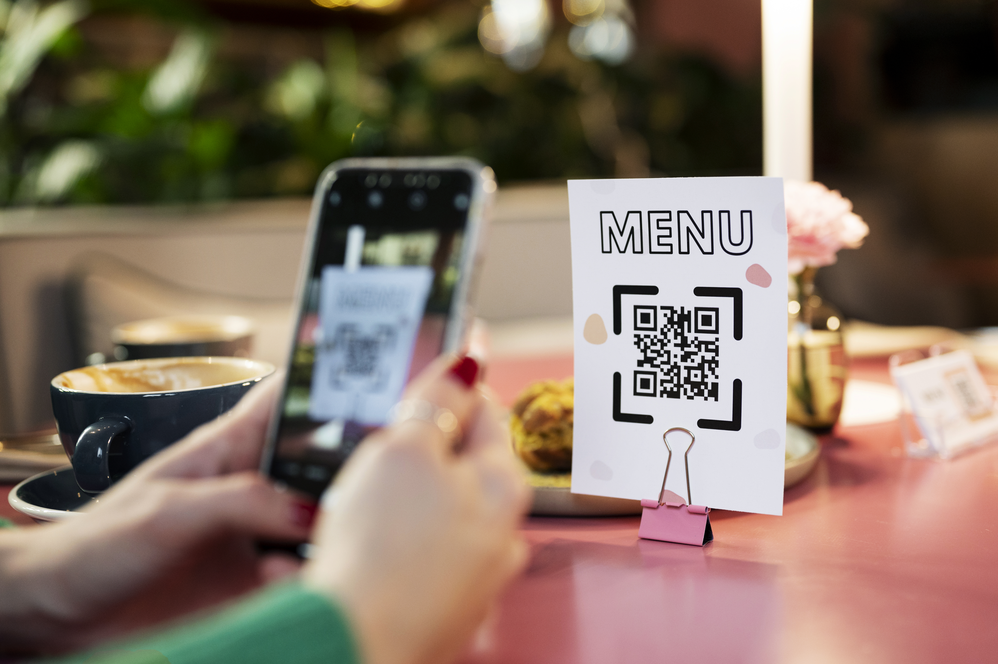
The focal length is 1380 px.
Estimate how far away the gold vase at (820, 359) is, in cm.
84.5
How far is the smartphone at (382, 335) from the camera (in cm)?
50.8
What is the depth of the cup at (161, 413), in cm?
66.3
